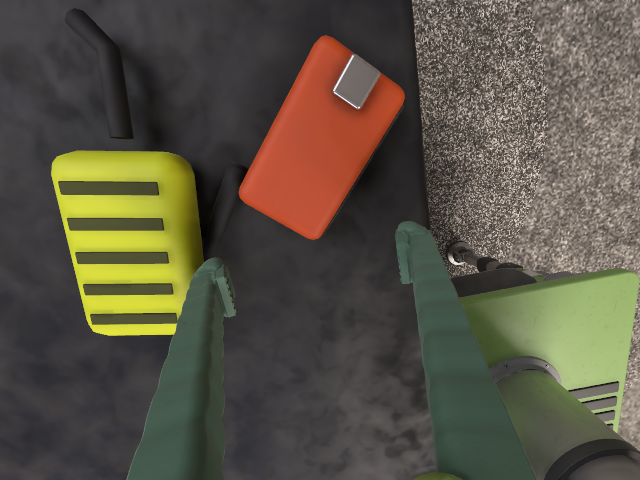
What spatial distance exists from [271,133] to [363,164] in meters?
0.075

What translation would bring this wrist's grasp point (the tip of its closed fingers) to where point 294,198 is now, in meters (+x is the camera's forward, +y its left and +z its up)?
(-0.016, 0.015, 0.052)

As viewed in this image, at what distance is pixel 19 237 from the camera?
0.819 ft

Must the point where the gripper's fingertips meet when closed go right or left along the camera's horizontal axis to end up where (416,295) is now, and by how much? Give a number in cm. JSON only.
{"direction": "right", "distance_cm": 5.1}

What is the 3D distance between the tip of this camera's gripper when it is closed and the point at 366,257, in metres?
0.064

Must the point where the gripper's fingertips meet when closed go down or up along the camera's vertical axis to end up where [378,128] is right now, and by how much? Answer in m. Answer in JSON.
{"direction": "up", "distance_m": 0.104}

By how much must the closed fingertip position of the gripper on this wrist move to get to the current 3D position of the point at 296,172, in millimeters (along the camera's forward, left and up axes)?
(-22, 13, 72)

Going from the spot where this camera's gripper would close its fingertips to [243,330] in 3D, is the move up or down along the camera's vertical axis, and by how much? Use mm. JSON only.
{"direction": "down", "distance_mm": 77}

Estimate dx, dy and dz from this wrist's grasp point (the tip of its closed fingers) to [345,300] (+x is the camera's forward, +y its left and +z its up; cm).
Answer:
(4.8, -3.2, -4.5)

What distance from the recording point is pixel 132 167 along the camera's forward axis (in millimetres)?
197

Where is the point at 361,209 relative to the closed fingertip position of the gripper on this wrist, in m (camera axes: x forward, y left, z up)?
(0.024, -0.045, 0.048)

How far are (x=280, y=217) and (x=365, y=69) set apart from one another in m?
0.124

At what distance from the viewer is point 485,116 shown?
0.939 m

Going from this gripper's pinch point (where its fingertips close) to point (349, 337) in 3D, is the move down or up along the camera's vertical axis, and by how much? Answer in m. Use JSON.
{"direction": "down", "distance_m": 0.088}

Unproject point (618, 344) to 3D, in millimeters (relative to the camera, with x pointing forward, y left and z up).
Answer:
(587, -651, -228)

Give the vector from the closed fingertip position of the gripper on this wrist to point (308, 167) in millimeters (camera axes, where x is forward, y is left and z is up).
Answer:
(-22, 4, 75)

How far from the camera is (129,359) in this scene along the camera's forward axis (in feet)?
0.947

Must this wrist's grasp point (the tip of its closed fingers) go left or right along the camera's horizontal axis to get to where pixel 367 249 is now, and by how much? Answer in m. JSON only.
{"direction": "right", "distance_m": 0.053}

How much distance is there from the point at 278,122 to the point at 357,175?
0.240 feet

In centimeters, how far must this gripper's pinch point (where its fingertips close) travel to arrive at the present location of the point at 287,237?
4.4
